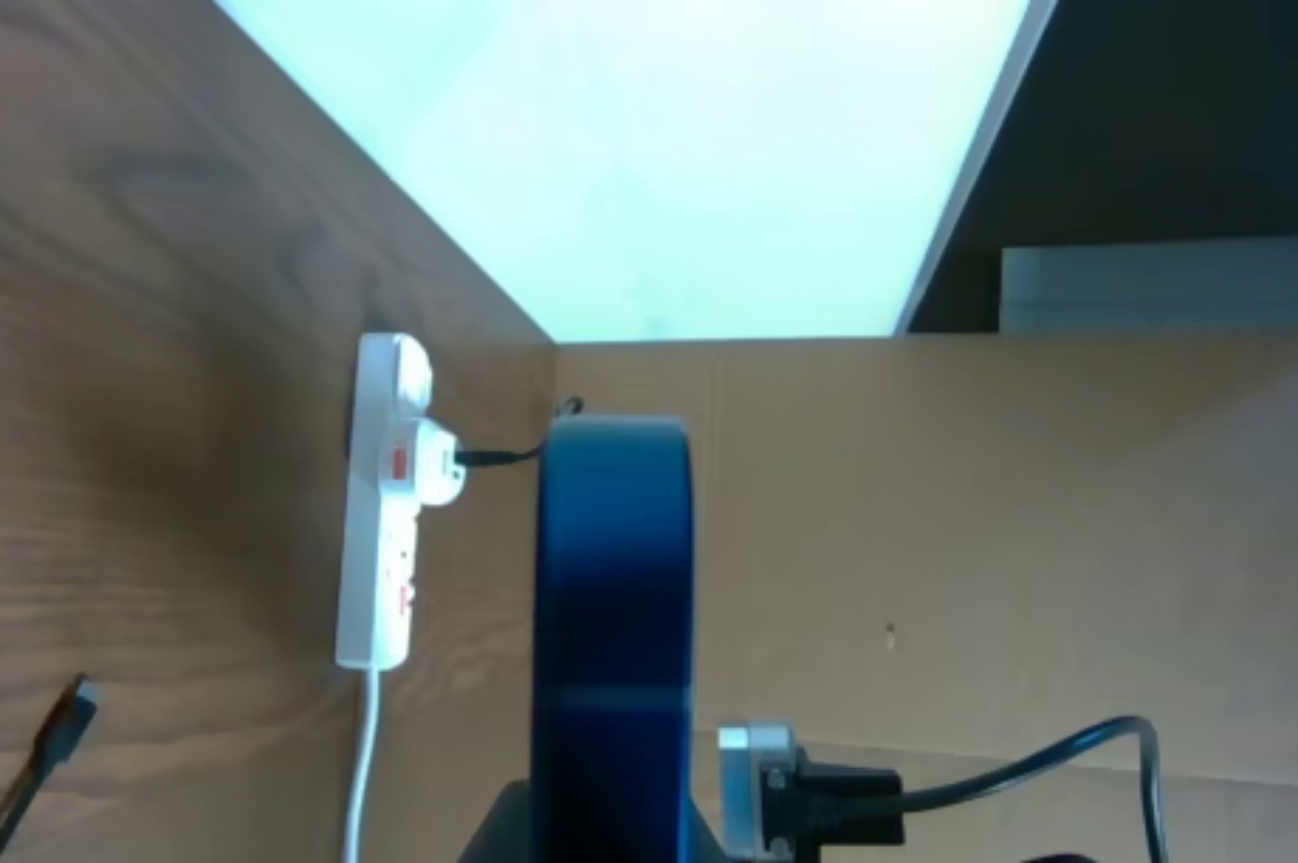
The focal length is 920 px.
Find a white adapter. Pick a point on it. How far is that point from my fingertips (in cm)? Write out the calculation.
Where the fingertips would meet: at (567, 833), depth ~ 9.5 cm
White adapter: at (404, 449), depth ~ 53.9 cm
Forward = object depth - fingertip depth = 53.9 - 9.5 = 44.4 cm
Right of the fingertips ~ -10.0 cm
Down from the fingertips ~ -6.8 cm
Straight-line distance = sqrt(forward**2 + right**2 + down**2) = sqrt(44.4**2 + (-10.0)**2 + (-6.8)**2) = 46.0 cm
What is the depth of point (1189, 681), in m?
0.80
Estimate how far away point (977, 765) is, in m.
0.85
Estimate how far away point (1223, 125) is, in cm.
63.3
